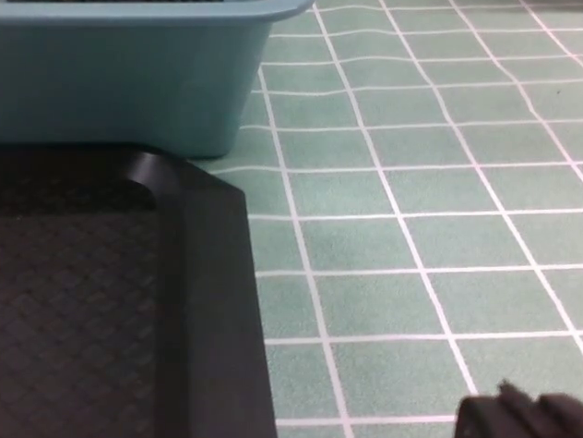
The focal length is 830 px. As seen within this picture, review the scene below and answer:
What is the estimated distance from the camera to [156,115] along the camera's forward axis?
0.404 m

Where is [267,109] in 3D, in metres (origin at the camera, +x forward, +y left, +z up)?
(0.475, 0.013, 0.062)

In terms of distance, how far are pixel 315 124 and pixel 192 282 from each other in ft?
0.587

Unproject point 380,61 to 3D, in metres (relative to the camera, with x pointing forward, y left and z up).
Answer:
(0.530, -0.055, 0.098)

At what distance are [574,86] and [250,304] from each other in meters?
0.298

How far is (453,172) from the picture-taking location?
43.6 centimetres

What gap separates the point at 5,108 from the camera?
389mm

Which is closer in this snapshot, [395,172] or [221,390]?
[221,390]

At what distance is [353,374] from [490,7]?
36.6 centimetres

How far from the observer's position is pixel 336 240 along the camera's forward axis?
385 millimetres

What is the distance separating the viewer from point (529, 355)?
0.337 meters

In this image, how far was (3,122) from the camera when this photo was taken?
1.299 ft

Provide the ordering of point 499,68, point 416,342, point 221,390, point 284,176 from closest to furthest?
point 221,390, point 416,342, point 284,176, point 499,68

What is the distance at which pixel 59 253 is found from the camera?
0.352m

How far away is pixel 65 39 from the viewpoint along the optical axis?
0.357 m

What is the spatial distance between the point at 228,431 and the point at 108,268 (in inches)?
4.57

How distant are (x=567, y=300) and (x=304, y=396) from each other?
12.7 centimetres

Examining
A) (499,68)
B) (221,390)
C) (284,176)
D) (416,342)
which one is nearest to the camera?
(221,390)

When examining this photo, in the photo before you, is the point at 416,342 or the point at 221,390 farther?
the point at 416,342

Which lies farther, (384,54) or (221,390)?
(384,54)

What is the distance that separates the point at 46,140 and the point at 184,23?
0.107m

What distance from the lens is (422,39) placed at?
557 mm

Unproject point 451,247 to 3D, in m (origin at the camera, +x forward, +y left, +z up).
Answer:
(0.387, -0.072, -0.013)
